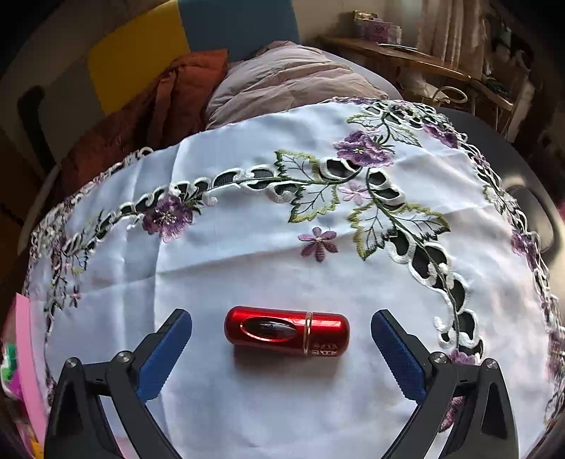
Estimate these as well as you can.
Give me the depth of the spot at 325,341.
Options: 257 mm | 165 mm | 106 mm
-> 106 mm
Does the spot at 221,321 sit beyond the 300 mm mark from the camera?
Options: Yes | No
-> No
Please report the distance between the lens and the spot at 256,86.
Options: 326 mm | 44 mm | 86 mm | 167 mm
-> 326 mm
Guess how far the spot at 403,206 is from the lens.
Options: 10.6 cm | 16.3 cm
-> 16.3 cm
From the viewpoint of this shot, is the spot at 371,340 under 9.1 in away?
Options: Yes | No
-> Yes
